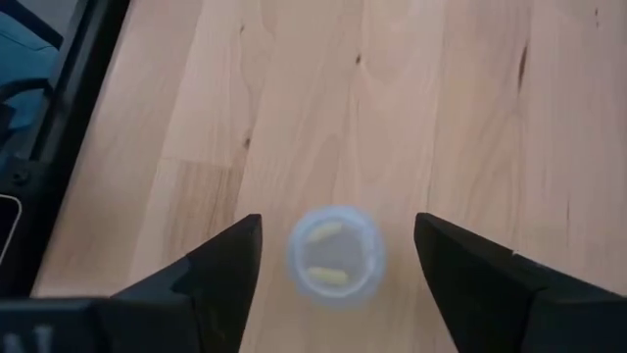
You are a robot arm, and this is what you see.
Compute the depth of the spot at (x=50, y=335) in camera coordinates. No need to be exact.

0.04 m

Compute the depth of the spot at (x=500, y=315) in camera coordinates. No need to be exact.

0.07 m

Which lies at the greater depth: the spot at (x=559, y=48) or the spot at (x=209, y=326)?

the spot at (x=559, y=48)

Need depth of the spot at (x=423, y=155) from the camera. No need to be exact.

0.16 m

Looking at this photo, what's the depth of the spot at (x=454, y=113)? No need to be exact.

0.17 m

